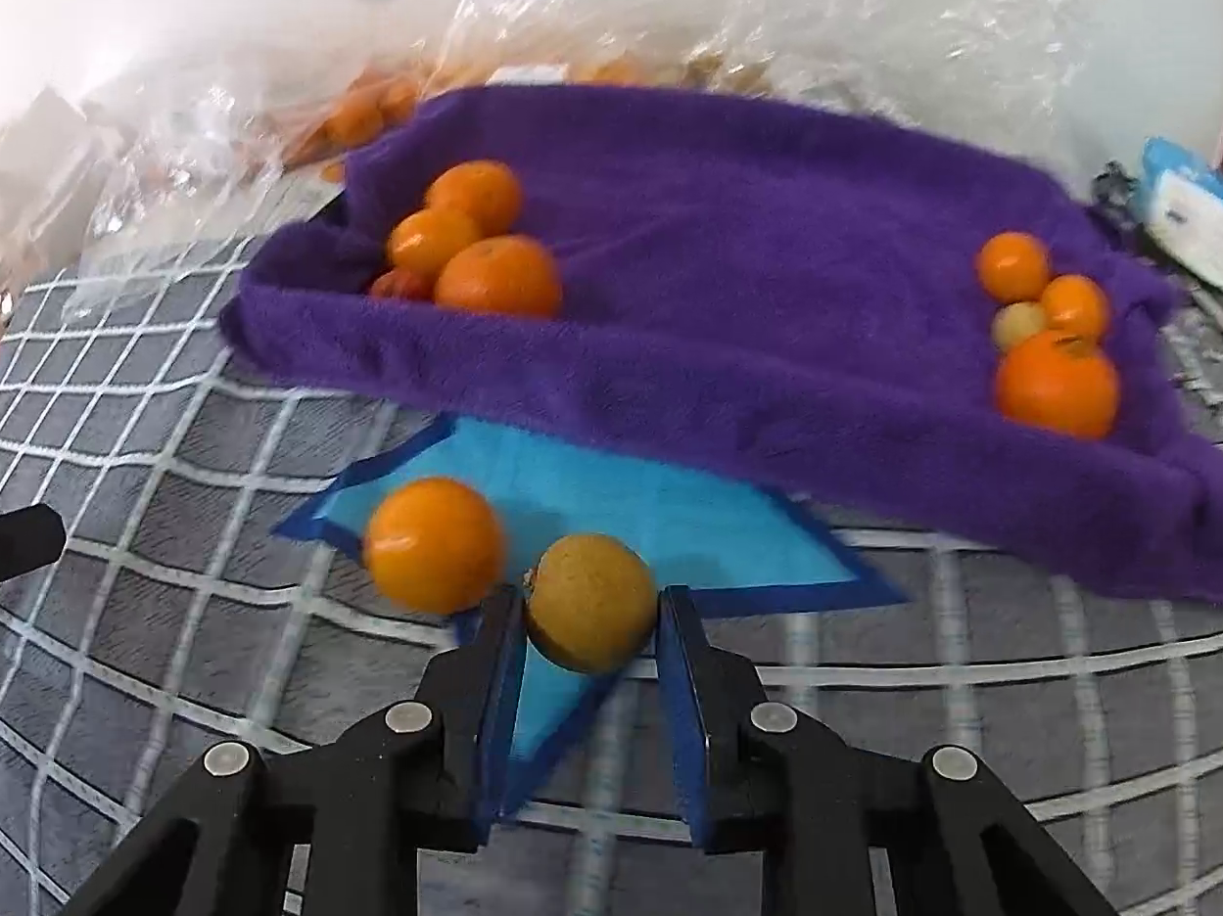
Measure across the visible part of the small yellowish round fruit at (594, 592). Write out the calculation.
Real size: about 2.7 cm
Endpoints: (581, 671), (604, 535)
Size in the image = sqrt((604 - 581)^2 + (671 - 535)^2) = 138 px
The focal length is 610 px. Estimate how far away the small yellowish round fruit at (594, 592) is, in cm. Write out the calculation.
Depth = focal length * real size / size in the image = 610 * 2.7 / 138 = 11.9 cm
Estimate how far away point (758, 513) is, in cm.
15.7
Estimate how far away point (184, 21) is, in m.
0.358
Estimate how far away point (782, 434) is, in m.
0.147
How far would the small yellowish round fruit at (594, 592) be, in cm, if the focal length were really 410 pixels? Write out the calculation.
Depth = focal length * real size / size in the image = 410 * 2.7 / 138 = 8.0 cm
